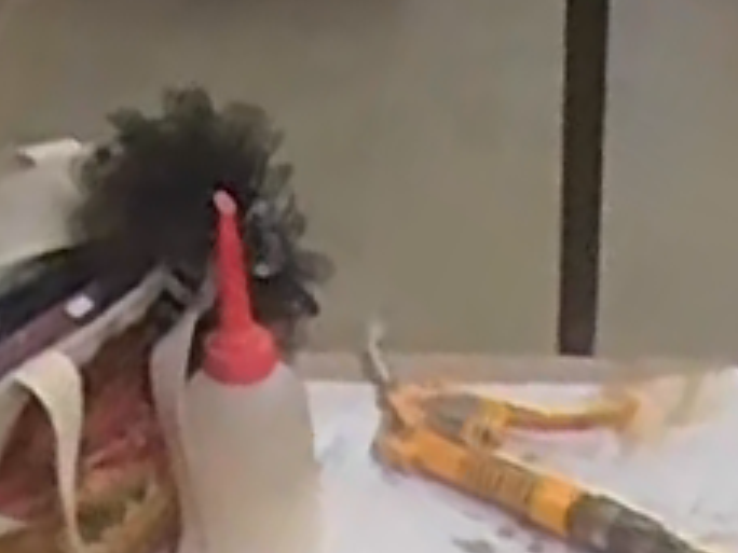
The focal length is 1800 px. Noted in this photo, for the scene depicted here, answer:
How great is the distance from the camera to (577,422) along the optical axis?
0.888m

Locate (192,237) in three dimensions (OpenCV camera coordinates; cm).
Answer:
(-7.9, -1.7, 81.5)

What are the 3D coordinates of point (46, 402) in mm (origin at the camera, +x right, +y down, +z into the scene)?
(-125, 49, 708)

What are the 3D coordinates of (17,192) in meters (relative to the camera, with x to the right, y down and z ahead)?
(-0.159, -0.038, 0.829)

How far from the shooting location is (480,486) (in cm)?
84.8

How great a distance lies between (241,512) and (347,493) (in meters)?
0.073

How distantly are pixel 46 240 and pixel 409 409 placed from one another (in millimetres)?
202

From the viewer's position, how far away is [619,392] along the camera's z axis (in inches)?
35.64

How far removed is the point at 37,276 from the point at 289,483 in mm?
150

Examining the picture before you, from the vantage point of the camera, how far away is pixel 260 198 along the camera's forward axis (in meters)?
0.807

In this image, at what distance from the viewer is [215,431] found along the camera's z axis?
2.547ft

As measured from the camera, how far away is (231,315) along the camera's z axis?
0.759m

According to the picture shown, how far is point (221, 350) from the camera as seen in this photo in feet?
2.526

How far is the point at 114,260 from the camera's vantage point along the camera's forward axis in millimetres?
825

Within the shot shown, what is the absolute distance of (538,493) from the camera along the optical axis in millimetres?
824
